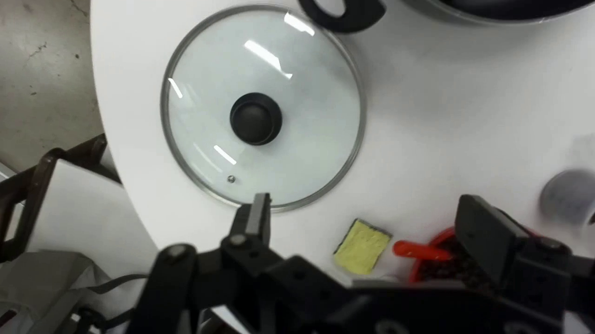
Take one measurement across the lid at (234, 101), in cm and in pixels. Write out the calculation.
Physical size ≈ 25.2 cm
Edges: (161, 91), (364, 121)
Size in pixels = √((364 - 161)² + (121 - 91)²) = 205 px
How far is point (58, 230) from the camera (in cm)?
69.0
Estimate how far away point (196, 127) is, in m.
0.43
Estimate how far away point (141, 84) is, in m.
0.42
